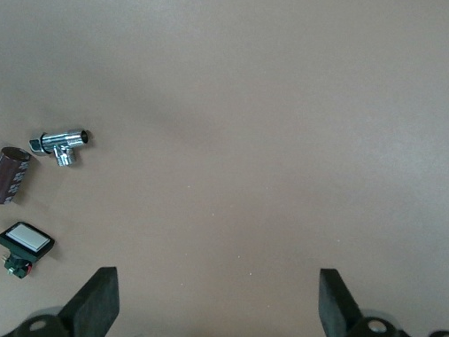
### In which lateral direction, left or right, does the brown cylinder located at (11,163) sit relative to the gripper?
Left

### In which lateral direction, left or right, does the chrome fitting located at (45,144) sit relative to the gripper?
Left

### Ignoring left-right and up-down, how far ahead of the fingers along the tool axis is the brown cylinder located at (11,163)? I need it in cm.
21.3 cm

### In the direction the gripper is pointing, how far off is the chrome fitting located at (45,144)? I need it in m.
0.211 m

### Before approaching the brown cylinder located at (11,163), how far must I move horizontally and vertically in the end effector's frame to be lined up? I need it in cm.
24.1 cm to the left / 3.8 cm up

